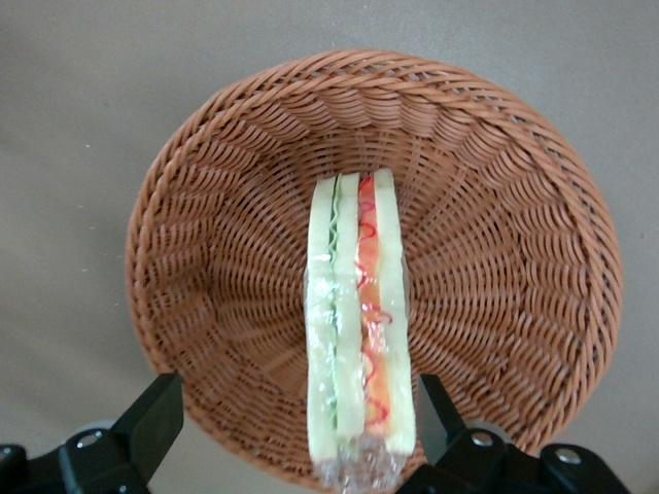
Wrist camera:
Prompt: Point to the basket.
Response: [206, 206]

